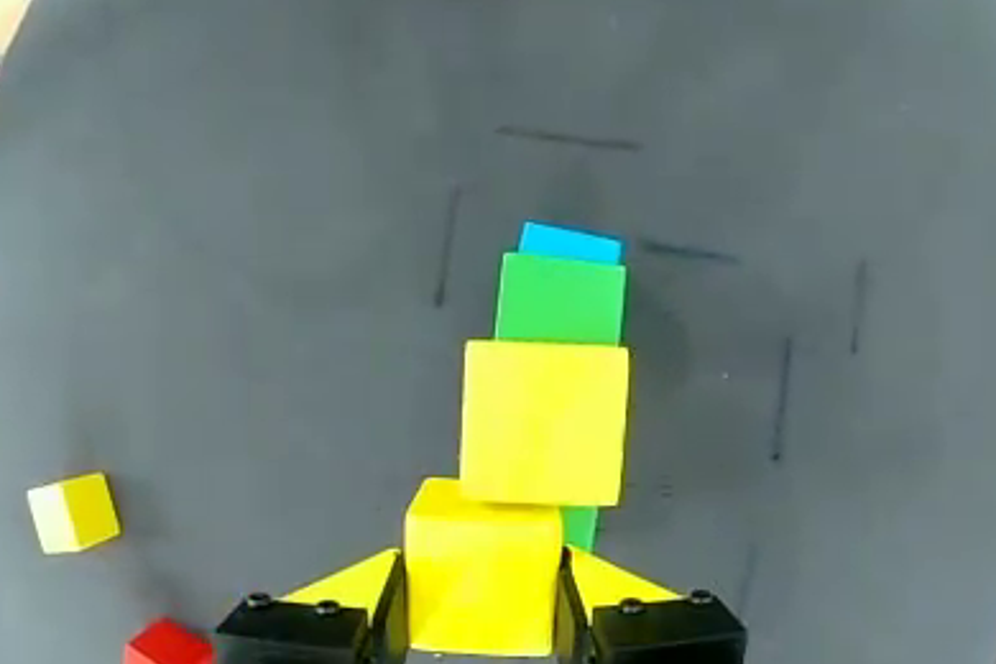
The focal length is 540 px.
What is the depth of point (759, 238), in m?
0.183
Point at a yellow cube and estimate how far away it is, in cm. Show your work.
Pixel: (542, 409)
Opposite edges: (462, 419), (625, 427)
Span in pixels = √((625 - 462)² + (427 - 419)²) = 163 px
True span ≈ 3.0 cm
Distance = focal length · true span / span in pixels = 540 · 3.0 / 163 = 9.9 cm
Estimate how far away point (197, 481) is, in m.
0.194
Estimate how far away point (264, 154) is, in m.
0.191
